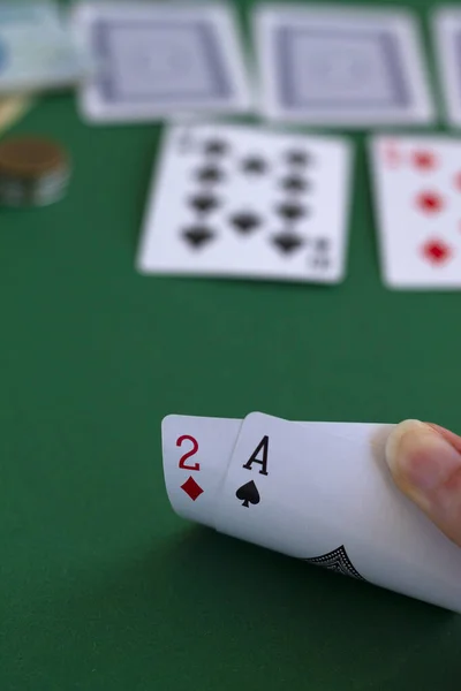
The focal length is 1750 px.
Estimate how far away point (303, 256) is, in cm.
54.0
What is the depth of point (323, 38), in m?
0.636
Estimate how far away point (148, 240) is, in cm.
54.1
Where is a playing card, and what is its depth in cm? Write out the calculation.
Position in the image: (247, 204)
Opposite edges: (148, 206), (346, 206)
Span in the image = 346 − 148 = 198 px
True span ≈ 6.3 cm
Distance = focal length × true span ÷ span in the image = 1750 × 6.3 ÷ 198 = 55.7 cm
